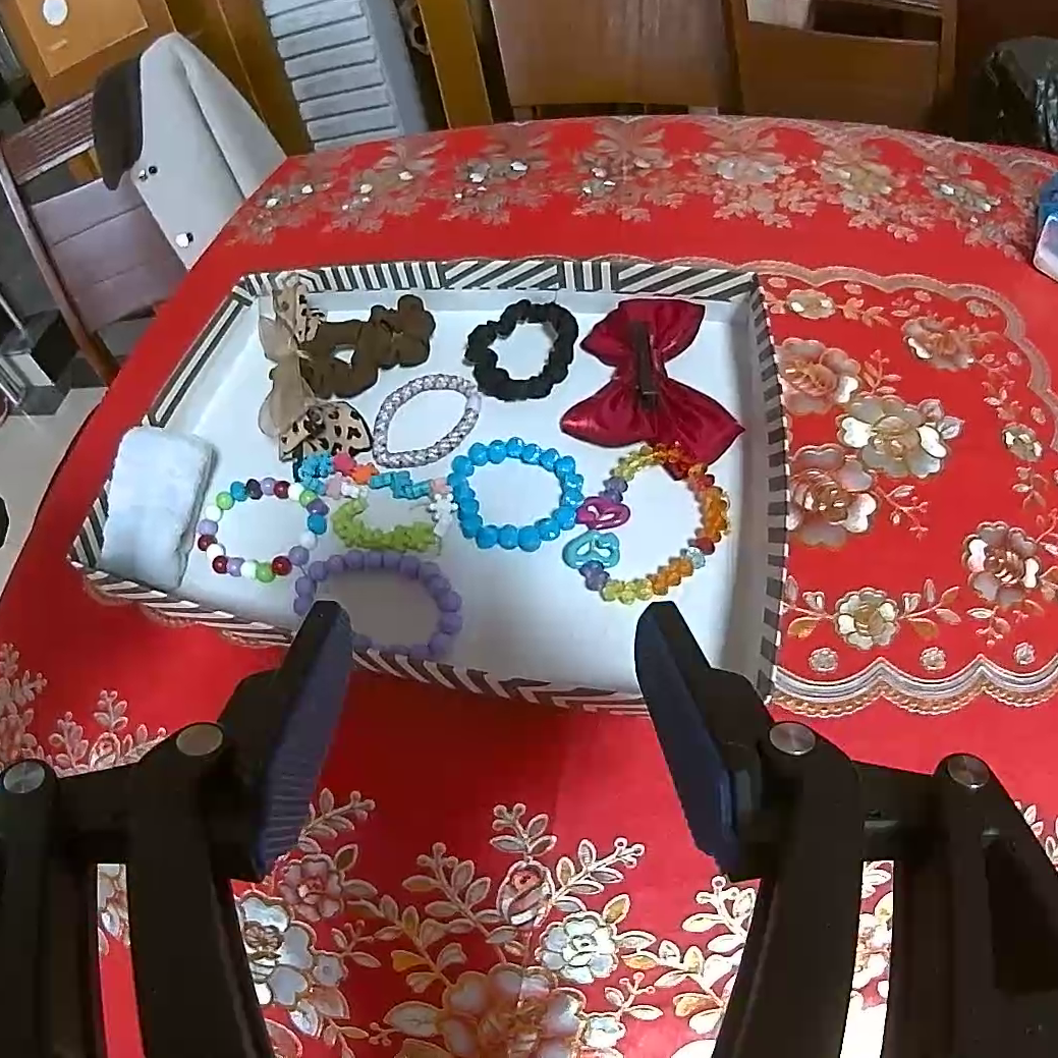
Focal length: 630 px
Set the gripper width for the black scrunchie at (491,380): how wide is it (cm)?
About 5.8 cm
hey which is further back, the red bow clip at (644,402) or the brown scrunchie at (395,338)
The brown scrunchie
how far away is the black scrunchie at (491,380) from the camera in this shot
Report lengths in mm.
About 328 mm
